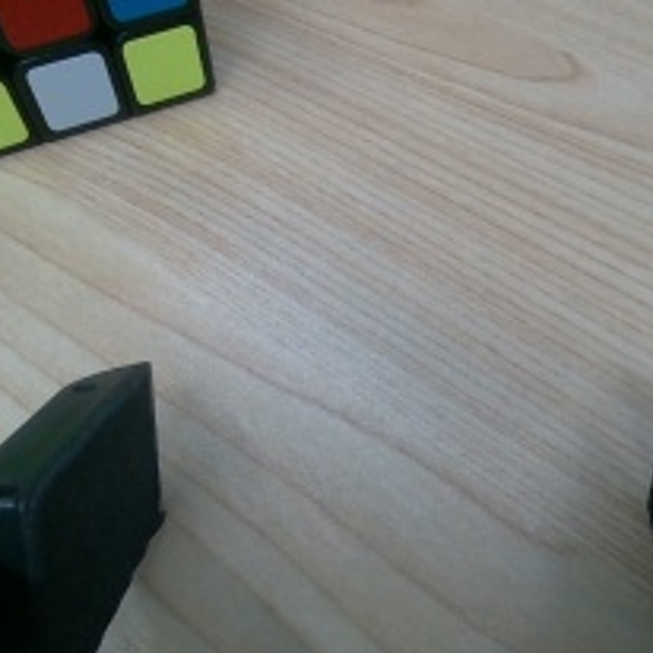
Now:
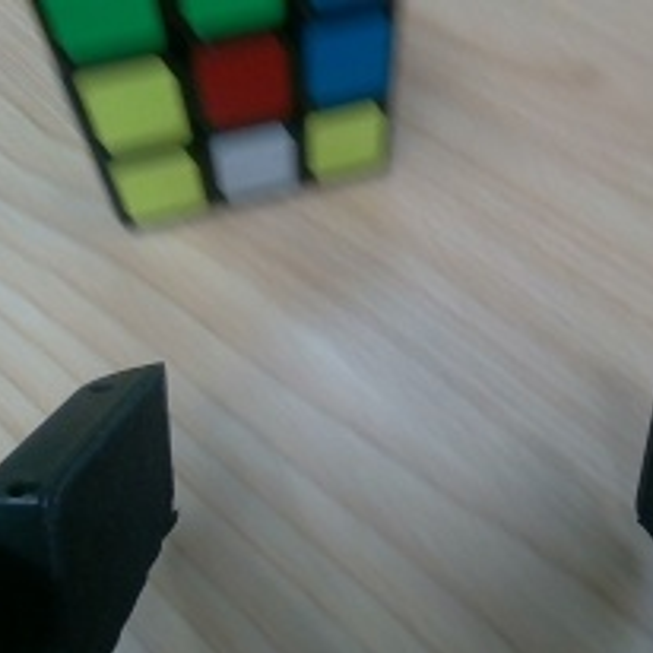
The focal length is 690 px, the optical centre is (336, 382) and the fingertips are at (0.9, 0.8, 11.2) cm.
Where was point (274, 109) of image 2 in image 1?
[77, 27]
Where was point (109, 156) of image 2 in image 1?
out of view
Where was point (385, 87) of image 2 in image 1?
[196, 5]
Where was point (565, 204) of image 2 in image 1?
[385, 109]
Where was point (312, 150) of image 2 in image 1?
[128, 73]
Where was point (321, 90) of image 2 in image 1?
[124, 5]
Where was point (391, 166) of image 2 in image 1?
[212, 86]
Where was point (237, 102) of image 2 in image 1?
[35, 20]
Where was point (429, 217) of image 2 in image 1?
[255, 132]
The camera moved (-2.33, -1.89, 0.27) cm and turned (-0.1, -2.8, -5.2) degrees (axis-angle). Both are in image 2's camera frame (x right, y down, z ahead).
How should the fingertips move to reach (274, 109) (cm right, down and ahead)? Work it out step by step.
In image 1: (77, 27)
Lens distortion: small
Corrected for the turn = (77, 27) rotated by (0.1, 2.8, 5.2) degrees = (147, 11)
Parallax in x = 147 - 274 = -127 px
Pixels from centre = 147 - 336 = -189 px
Depth = (focal length * move right - pixels from centre * move ahead) / parallax = (690 * (-2.33) - (-189) * 0.27) / (-127) = (-1607.7 - (-51.03)) / (-127) = -1556.67 / (-127) = 12.3 cm
Right of the camera = (x - centre x) * depth / focal length = (274 - 336) * 12.3 / 690 = -1.1 cm
Down from the camera = (y - centre y) * depth / focal length = (109 - 382) * 12.3 / 690 = -4.9 cm
From the fingertips = (right, down, depth) - fingertips = (-1.1, -4.9, 12.3) - (0.9, 0.8, 11.2) = (-2.0, -5.7, 1.1) cm
Between the fingers? no
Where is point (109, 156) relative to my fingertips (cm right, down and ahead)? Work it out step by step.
In image 1: out of view, so can't triangulate
Depth by eye ~ 11.9 cm
Right of the camera = (x - centre x) * depth / focal length = (109 - 336) * 11.9 / 690 = -3.9 cm
Down from the camera = (y - centre y) * depth / focal length = (156 - 382) * 11.9 / 690 = -3.9 cm
From the fingertips = (right, down, depth) - fingertips = (-3.9, -3.9, 11.9) - (0.9, 0.8, 11.2) = (-4.8, -4.7, 0.7) cm
Between the fingers? no
